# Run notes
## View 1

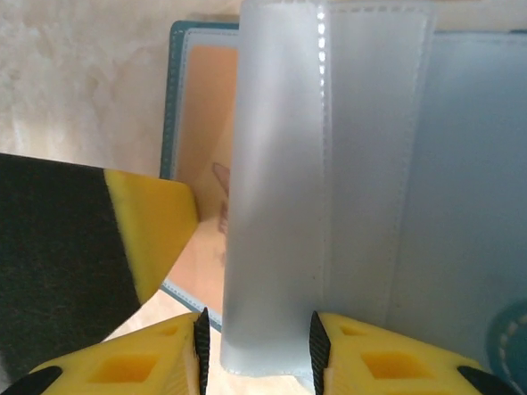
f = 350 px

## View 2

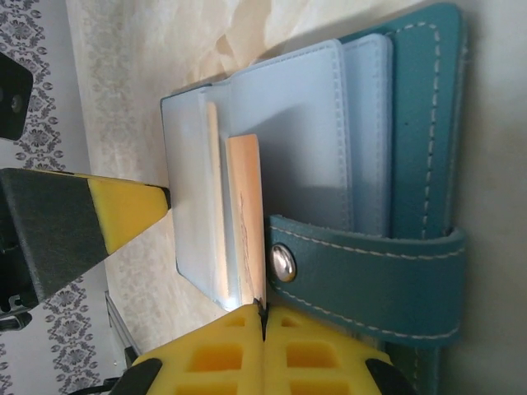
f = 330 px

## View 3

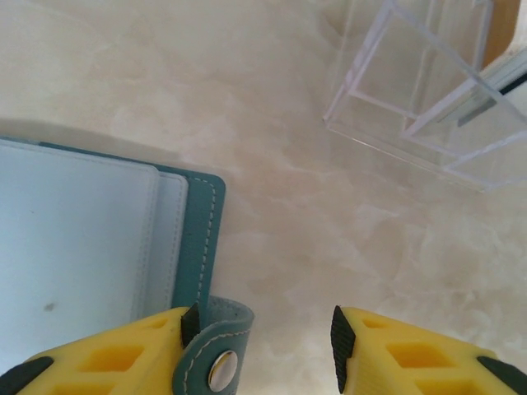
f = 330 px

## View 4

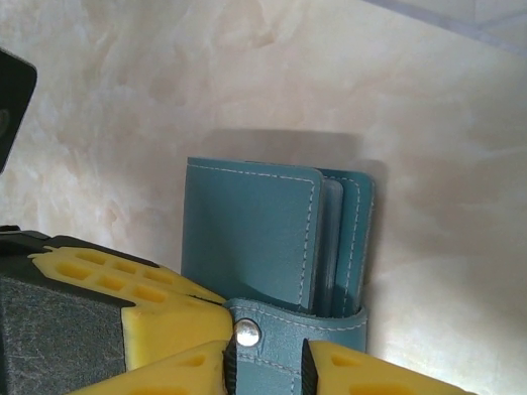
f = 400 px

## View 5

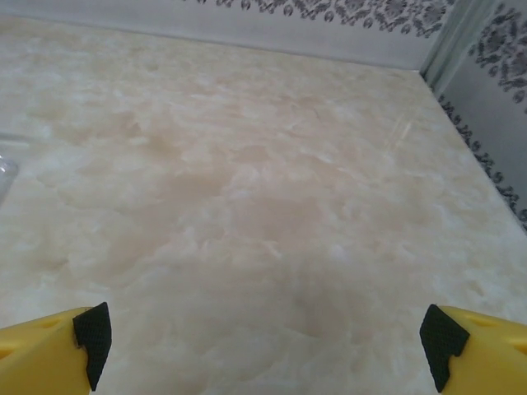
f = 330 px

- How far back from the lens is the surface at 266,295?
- 0.219 m
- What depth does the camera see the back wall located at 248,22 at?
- 0.461 m
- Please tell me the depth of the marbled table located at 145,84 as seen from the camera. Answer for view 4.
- 0.213 m
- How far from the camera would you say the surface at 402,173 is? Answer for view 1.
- 0.078 m
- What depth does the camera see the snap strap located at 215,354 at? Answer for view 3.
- 0.082 m
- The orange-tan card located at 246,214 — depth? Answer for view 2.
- 0.093 m
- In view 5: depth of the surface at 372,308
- 0.224 m
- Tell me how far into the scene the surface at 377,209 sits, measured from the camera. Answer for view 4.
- 0.124 m
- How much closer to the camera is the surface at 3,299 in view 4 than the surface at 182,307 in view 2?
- 0.126 m
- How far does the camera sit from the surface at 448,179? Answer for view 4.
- 0.109 m
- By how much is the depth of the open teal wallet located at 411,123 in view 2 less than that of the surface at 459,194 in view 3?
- 0.091 m
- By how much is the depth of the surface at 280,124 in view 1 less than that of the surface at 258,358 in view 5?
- 0.111 m
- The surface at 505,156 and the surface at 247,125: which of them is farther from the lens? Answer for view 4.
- the surface at 247,125
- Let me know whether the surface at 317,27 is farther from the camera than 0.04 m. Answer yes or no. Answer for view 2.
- yes
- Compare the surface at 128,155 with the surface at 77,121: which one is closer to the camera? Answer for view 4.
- the surface at 128,155
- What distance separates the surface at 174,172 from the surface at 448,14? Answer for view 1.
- 0.094 m
